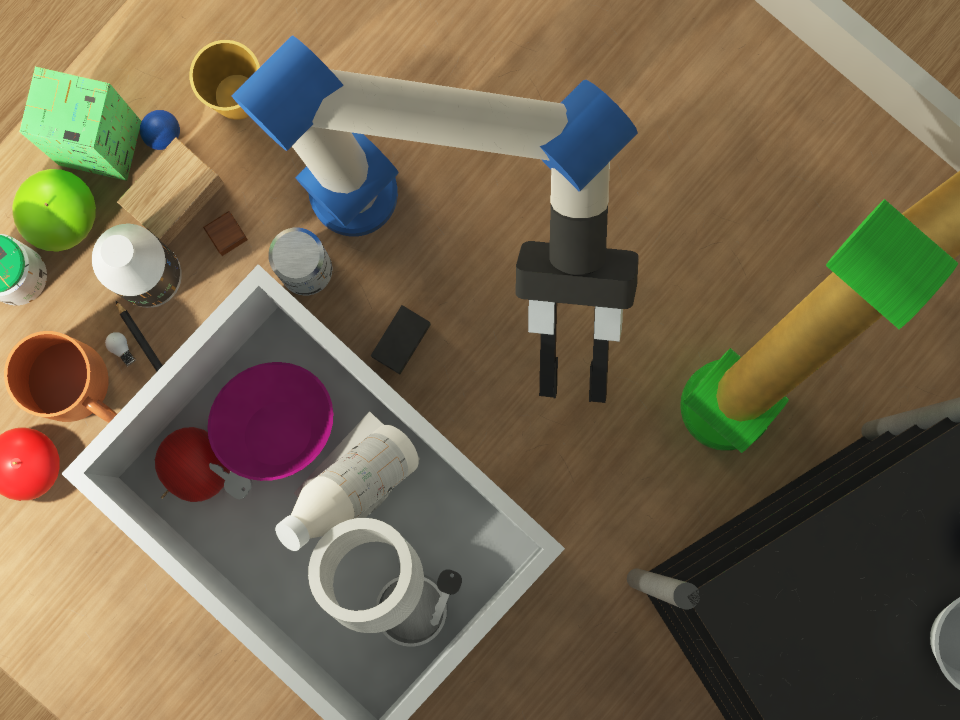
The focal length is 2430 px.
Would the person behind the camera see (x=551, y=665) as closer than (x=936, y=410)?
No

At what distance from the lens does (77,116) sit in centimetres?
223.3

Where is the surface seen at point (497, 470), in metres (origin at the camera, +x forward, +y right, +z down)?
(2.421, 0.017, 0.110)

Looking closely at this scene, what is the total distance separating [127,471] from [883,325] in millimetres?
768

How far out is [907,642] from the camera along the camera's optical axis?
1.827 meters

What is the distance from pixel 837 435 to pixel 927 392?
0.100m

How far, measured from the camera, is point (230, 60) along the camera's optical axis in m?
2.393

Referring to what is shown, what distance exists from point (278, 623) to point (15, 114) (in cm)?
109.0

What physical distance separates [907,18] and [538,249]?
1.183 metres

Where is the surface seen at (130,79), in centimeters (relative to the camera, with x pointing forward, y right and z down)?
(244.8, -35.2, -28.2)

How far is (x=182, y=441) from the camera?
2354 millimetres

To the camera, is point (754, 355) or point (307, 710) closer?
point (754, 355)

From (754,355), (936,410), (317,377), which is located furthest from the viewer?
(317,377)

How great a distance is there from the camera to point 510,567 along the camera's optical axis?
7.911 feet

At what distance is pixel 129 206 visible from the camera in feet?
7.809

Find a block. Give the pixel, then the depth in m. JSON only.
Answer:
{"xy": [225, 233], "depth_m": 2.406}

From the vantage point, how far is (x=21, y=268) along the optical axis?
231.2 cm

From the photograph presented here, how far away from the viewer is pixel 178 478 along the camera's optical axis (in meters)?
2.348
